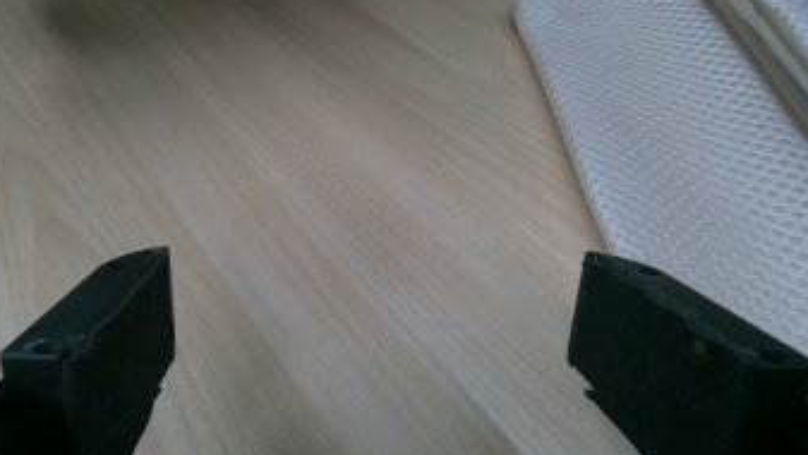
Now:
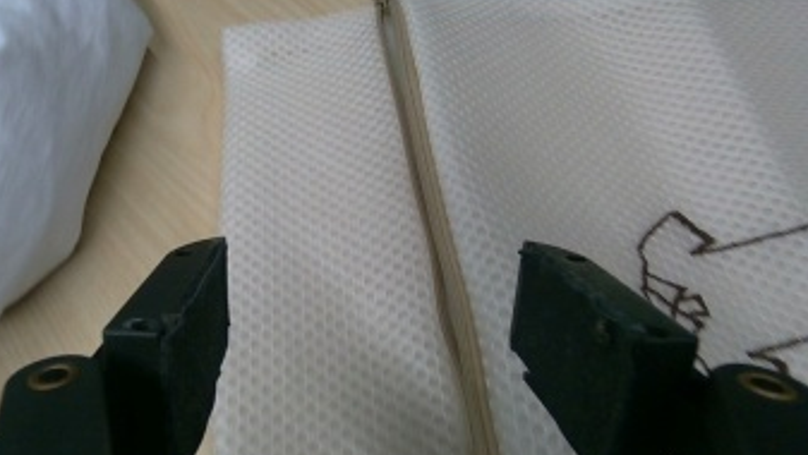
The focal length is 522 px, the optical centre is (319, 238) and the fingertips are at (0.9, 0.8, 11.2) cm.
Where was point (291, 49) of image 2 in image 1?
[589, 6]
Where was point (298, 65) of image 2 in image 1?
[603, 20]
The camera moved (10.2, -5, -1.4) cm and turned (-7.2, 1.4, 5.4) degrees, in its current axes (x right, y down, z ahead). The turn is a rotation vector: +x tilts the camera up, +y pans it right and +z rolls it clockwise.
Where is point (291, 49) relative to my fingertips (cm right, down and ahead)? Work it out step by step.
Match in image 1: (589, 6)
Lens distortion: small
Without the rotation = (589, 6) rotated by (7.2, -1.4, -5.4) degrees = (564, -100)
Disparity in x = 564 − 291 = 273 px
Pixels from centre = 564 − 319 = 245 px
Depth = (focal length × move right − pixels from centre × move ahead) ÷ disparity = (522 × 10.2 − 245 × (-1.4)) ÷ 273 = (5324.4 − (-343)) ÷ 273 = 5667.4 ÷ 273 = 20.8 cm
Right of the camera = (x − centre x) × depth ÷ focal length = (291 − 319) × 20.8 ÷ 522 = -1.1 cm
Down from the camera = (y − centre y) × depth ÷ focal length = (49 − 238) × 20.8 ÷ 522 = -7.5 cm
Offset = (right, down, depth) − fingertips = (-1.1, -7.5, 20.8) − (0.9, 0.8, 11.2) = (-2.0, -8.3, 9.6) cm
Would closing now pinch that exact spot? no
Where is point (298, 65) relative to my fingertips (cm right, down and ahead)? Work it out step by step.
Match in image 1: (603, 20)
Lens distortion: small
Without the rotation = (603, 20) rotated by (7.2, -1.4, -5.4) degrees = (579, -86)
Disparity in x = 579 − 298 = 281 px
Pixels from centre = 579 − 319 = 260 px
Depth = (focal length × move right − pixels from centre × move ahead) ÷ disparity = (522 × 10.2 − 260 × (-1.4)) ÷ 281 = (5324.4 − (-364)) ÷ 281 = 5688.4 ÷ 281 = 20.2 cm
Right of the camera = (x − centre x) × depth ÷ focal length = (298 − 319) × 20.2 ÷ 522 = -0.8 cm
Down from the camera = (y − centre y) × depth ÷ focal length = (65 − 238) × 20.2 ÷ 522 = -6.7 cm
Offset = (right, down, depth) − fingertips = (-0.8, -6.7, 20.2) − (0.9, 0.8, 11.2) = (-1.7, -7.5, 9.0) cm
Would closing now pinch that exact spot? no
